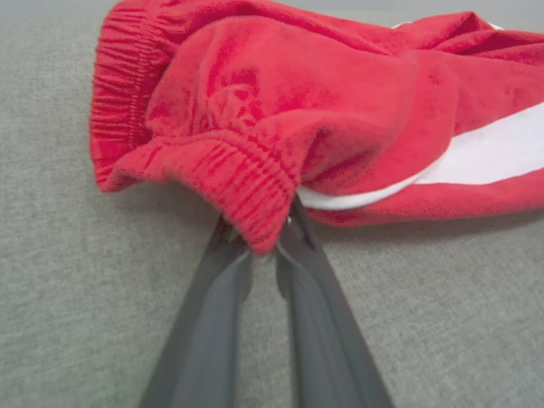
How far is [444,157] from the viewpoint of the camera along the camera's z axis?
0.522 ft

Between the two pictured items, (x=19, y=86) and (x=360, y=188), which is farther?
(x=19, y=86)

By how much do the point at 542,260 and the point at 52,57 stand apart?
280 mm

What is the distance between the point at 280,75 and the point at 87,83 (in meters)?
0.129

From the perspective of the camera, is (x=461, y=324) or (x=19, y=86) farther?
(x=19, y=86)

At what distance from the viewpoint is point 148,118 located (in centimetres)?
12.0

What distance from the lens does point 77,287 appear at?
11.7 cm

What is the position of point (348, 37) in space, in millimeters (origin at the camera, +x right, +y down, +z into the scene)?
(38, -83, 168)

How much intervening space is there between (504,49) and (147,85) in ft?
0.712

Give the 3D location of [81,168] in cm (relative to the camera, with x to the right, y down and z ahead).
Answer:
(-8.1, -1.5, 14.7)

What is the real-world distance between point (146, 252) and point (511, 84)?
202 mm

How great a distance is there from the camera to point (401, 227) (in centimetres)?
15.7

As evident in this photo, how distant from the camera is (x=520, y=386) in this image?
127mm

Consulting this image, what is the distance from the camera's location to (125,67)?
0.124 m

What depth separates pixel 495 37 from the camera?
0.215 meters

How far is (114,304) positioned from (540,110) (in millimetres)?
221

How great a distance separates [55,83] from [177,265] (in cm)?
13.1

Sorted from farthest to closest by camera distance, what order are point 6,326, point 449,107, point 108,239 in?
point 449,107 → point 108,239 → point 6,326

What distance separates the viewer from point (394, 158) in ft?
0.454

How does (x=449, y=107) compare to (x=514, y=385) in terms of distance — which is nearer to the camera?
(x=514, y=385)

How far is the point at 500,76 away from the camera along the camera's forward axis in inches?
7.22

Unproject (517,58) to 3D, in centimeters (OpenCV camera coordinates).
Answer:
(15.1, -8.9, 20.6)

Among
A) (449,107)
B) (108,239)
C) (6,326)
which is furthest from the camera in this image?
(449,107)
